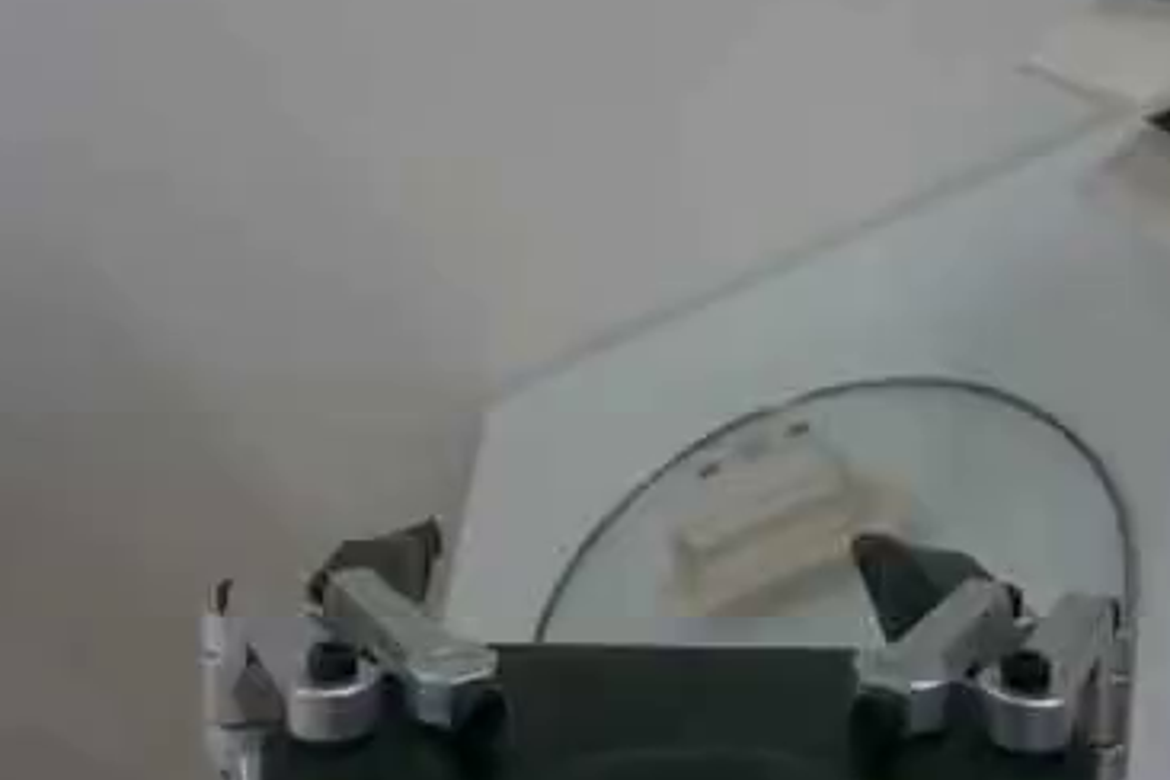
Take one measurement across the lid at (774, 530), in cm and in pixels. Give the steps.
Real size ~ 27.7 cm
Opposite edges: (567, 572), (1103, 465)
Size in pixels = sqrt((1103 - 567)**2 + (572 - 465)**2) = 547 px
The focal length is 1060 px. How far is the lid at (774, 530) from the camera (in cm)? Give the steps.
Distance = focal length * real size / size in pixels = 1060 * 27.7 / 547 = 53.7 cm
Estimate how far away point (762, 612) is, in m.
0.482
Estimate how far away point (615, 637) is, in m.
0.518
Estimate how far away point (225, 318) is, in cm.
79.2
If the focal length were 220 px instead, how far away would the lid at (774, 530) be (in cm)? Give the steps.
Distance = focal length * real size / size in pixels = 220 * 27.7 / 547 = 11.1 cm
